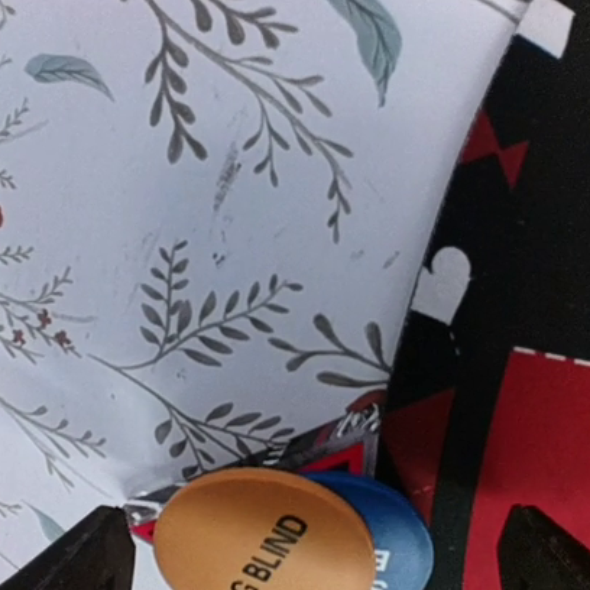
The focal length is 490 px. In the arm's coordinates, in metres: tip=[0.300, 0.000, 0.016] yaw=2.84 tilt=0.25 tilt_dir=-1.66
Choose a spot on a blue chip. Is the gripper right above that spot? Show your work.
Blue chip: pixel (398, 529)
Going straight down, the gripper lands at: (316, 537)
Error right in the picture ≈ 0.016 m
Error up in the picture ≈ 0.001 m
Picture right, in the arm's axes = (cos(yaw), sin(yaw)) = (cos(2.84), sin(2.84)) = (-0.955, 0.297)
Picture up, in the arm's axes = (-sin(yaw), cos(yaw)) = (-0.297, -0.955)
Move = error right × picture right + error up × picture up = 0.016 × (-0.955, 0.297) + 0.001 × (-0.297, -0.955) = (-0.016, 0.004) m
New position = tip + move = (0.300, 0.000) + (-0.016, 0.004) = (0.284, 0.004) m
Distance to move = √((-0.016)² + 0.004²) = 0.016 m
Lined up (within 0.02 m)? 0.016 < 0.02, so yes
